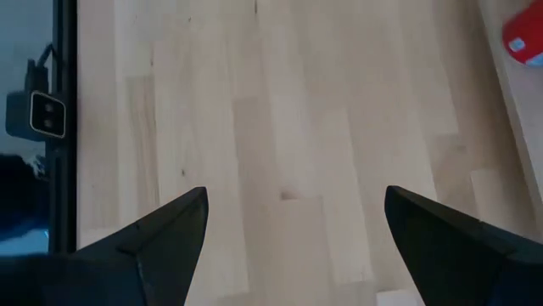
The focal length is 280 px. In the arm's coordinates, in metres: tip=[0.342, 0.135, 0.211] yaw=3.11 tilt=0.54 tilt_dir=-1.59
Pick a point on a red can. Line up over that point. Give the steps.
Red can: pixel (523, 29)
Spot straight below the gripper: (282, 203)
Gap right in the image ≈ 0.253 m
Gap up in the image ≈ 0.179 m
Image right, in the arm's axes = (cos(yaw), sin(yaw)) = (cos(3.11), sin(3.11)) = (-1.000, 0.032)
Image up, in the arm's axes = (-sin(yaw), cos(yaw)) = (-0.032, -1.000)
Move = gap right · image right + gap up · image up = 0.253 · (-1.000, 0.032) + 0.179 · (-0.032, -1.000) = (-0.259, -0.171) m
Goal = tip + move = (0.342, 0.135) + (-0.259, -0.171) = (0.083, -0.036) m
Distance to move = √((-0.259)² + (-0.171)²) = 0.310 m
Lined up before moving (within 0.02 m)? 0.310 ≥ 0.02, so no
